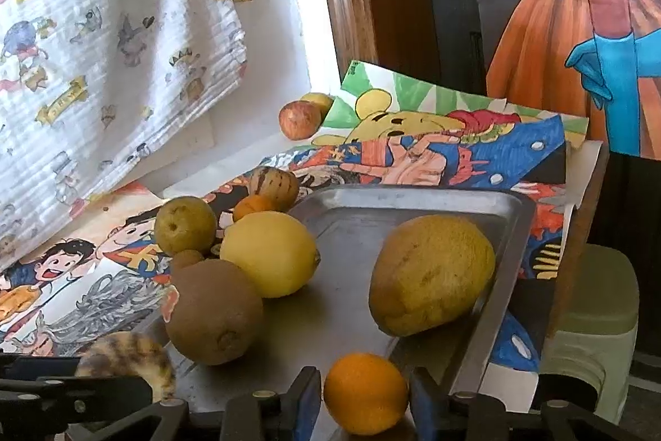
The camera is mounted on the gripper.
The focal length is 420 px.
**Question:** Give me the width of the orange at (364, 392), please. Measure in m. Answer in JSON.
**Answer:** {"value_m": 0.028}

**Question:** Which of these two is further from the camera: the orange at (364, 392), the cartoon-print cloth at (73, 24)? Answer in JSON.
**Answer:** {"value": "cartoon-print cloth"}

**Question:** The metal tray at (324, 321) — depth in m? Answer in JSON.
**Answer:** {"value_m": 0.240}

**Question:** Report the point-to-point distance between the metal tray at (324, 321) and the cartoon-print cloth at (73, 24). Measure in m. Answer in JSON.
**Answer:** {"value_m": 0.431}

